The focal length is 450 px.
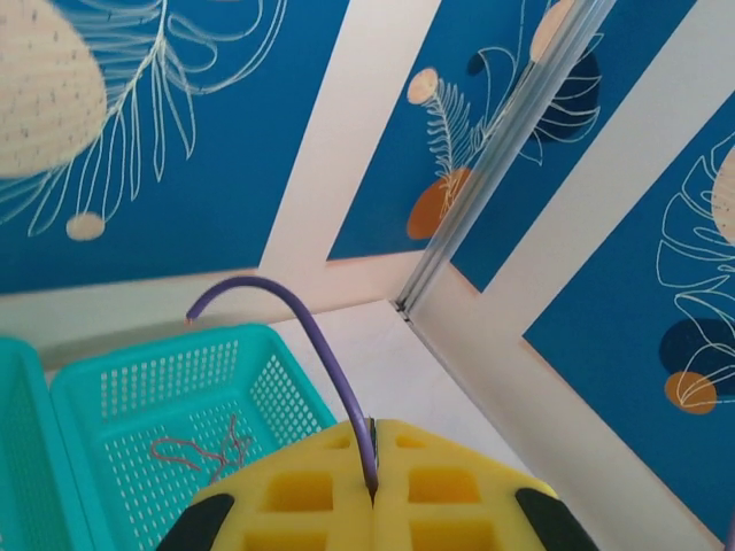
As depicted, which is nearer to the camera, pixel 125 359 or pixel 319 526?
pixel 319 526

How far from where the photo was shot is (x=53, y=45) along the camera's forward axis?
354 millimetres

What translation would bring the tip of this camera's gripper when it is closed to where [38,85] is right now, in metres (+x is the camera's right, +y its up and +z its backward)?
(-0.271, 0.190, -0.272)

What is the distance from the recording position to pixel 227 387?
2.060 feet

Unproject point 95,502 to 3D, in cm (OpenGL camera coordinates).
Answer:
(-23.3, -19.4, -38.2)

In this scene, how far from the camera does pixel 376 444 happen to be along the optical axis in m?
0.08

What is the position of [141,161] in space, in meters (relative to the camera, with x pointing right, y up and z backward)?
(-0.231, 0.116, -0.458)

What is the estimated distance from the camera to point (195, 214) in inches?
21.28

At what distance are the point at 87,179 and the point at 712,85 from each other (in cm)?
75.0

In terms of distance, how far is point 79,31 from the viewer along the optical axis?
357 mm

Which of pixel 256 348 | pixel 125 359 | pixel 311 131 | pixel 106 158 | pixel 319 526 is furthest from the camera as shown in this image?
pixel 256 348

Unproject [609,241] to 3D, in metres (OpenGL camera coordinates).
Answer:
(0.372, 0.051, -0.693)

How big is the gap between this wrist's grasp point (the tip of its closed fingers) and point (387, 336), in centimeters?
77.8

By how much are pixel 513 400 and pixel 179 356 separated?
596 millimetres

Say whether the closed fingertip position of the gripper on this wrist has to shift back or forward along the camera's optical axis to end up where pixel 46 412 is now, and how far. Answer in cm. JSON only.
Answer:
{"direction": "forward", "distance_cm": 32.8}

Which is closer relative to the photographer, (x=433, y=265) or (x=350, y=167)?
(x=350, y=167)

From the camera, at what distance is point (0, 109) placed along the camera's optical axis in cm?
36.3

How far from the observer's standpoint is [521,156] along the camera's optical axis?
784 millimetres

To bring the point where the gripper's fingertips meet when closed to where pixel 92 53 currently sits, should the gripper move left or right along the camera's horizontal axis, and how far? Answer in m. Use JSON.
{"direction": "left", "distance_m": 0.231}

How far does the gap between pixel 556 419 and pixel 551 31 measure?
2.073 feet

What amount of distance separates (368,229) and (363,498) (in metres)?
0.70

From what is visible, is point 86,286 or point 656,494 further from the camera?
point 656,494

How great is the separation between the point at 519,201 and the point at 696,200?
263 mm

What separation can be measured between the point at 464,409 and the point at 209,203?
549mm

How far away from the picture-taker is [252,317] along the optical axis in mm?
743

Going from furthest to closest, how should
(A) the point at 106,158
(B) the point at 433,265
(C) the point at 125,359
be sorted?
(B) the point at 433,265 > (C) the point at 125,359 > (A) the point at 106,158

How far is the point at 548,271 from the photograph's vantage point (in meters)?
0.77
